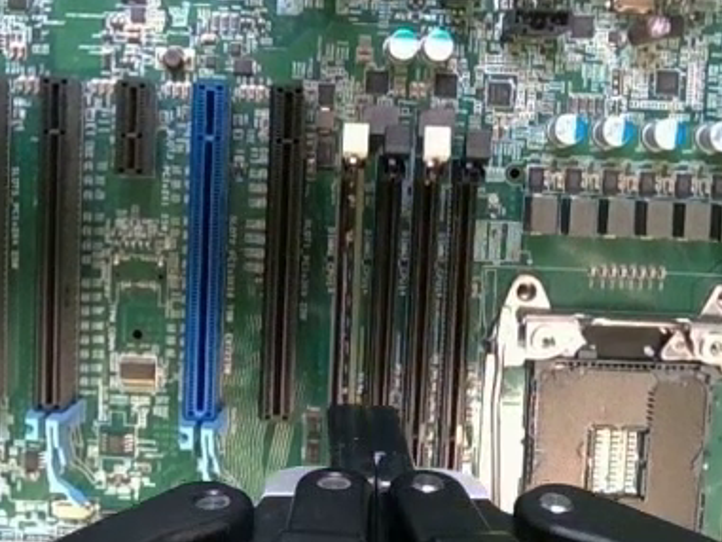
The spot at pixel (78,480) from the spot at pixel (686,235), distance? Use centimeters. Answer: 18.2 cm
Camera-to-spot at pixel (417,417) range? Use centimeters. Answer: 21.2 cm
How far away from the viewer does the spot at pixel (82,270) sit? Use centimeters. Answer: 20.3 cm
Please report the distance between the lens and the spot at pixel (78,480). Use centimeters. Answer: 21.1 cm
In this picture, how far from the camera is the spot at pixel (434,307)? Use centimeters. Answer: 20.8 cm
